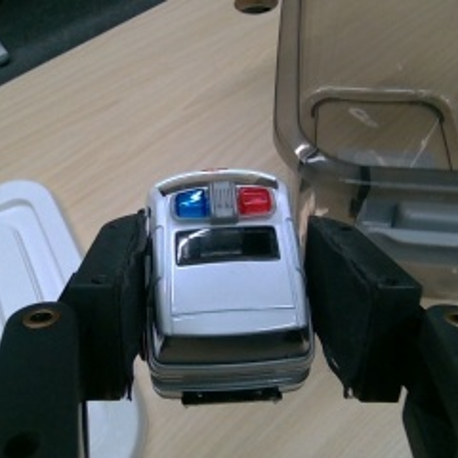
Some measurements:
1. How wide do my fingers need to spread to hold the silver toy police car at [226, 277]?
roughly 0.034 m
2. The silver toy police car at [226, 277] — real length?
I'd put the silver toy police car at [226, 277] at 0.053 m.
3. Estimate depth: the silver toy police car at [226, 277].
It's roughly 0.090 m from the lens.
